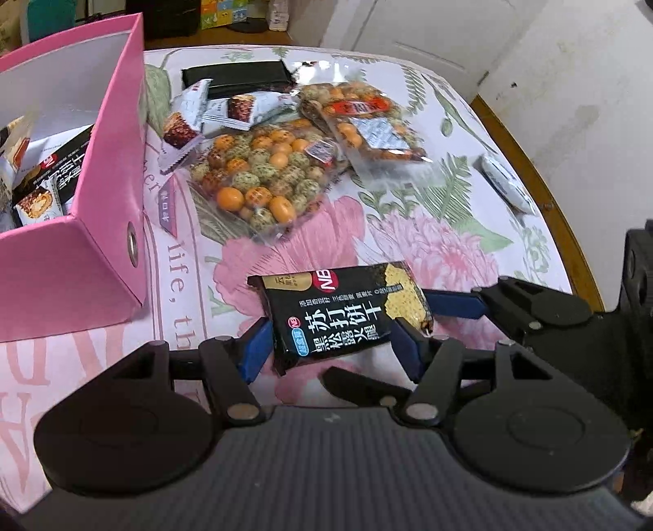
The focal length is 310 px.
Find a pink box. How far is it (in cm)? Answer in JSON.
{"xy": [82, 245], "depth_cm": 8.0}
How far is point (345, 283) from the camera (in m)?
0.188
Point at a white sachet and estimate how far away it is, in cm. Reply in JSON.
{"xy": [506, 184], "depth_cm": 31.8}
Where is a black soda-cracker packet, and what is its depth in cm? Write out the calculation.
Location: (343, 311)
Edges: (331, 268), (355, 352)
Size in the image = √((355 - 331)² + (352 - 268)²) = 87 px
True size ≈ 5.4 cm
Distance from the camera = focal length · true size / size in the image = 310 · 5.4 / 87 = 19.2 cm
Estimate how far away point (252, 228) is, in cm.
20.7
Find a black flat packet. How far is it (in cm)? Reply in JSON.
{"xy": [237, 78], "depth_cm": 27.1}
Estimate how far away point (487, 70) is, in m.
1.317
